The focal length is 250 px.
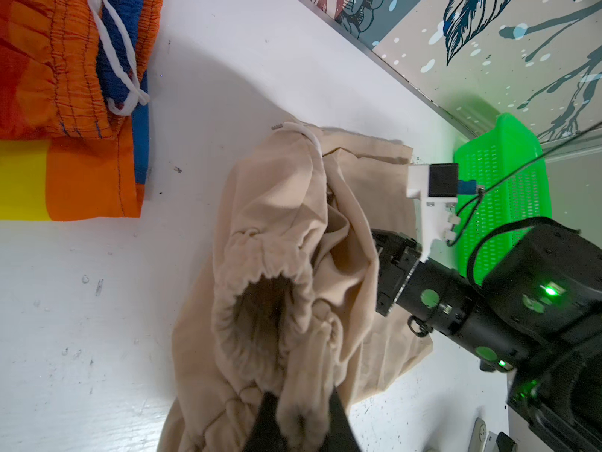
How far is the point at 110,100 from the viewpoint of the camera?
0.186 metres

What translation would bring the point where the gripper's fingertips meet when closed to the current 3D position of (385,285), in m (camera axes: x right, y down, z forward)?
(0.080, 0.002, 0.142)

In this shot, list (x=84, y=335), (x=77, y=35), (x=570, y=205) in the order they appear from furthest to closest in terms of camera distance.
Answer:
(x=570, y=205) > (x=84, y=335) > (x=77, y=35)

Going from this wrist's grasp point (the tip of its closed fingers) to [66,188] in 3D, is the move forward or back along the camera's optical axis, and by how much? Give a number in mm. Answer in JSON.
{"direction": "forward", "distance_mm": 70}

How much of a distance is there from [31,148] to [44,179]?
21 mm

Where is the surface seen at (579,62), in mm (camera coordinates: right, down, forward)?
(493, -270, 448)

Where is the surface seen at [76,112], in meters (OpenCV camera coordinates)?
(-0.150, -0.071, 0.166)

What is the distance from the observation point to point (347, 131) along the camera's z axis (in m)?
0.371

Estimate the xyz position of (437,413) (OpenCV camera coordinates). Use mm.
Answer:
(234, 302, 446)

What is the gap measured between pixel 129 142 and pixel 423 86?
0.549m

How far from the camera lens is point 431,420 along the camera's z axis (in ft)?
1.430

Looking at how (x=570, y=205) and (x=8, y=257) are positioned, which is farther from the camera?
(x=570, y=205)

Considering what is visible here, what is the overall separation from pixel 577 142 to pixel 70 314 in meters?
0.982

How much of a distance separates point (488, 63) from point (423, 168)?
390mm

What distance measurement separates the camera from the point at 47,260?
18.3 centimetres

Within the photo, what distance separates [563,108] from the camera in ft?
1.815

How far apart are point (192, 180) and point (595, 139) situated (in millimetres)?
882

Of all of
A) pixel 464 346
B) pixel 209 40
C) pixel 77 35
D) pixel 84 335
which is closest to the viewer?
pixel 77 35

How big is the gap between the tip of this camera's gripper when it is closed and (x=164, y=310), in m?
0.175

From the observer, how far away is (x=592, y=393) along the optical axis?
0.190 metres

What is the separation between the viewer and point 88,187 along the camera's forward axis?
17.1 cm

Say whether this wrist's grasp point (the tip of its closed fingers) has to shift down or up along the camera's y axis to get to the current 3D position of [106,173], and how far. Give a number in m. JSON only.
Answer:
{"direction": "up", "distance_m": 0.083}

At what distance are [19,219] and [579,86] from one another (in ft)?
2.735

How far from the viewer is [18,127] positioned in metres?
0.151

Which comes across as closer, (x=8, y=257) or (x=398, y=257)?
(x=8, y=257)

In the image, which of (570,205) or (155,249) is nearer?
(155,249)

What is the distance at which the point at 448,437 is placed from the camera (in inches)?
18.08
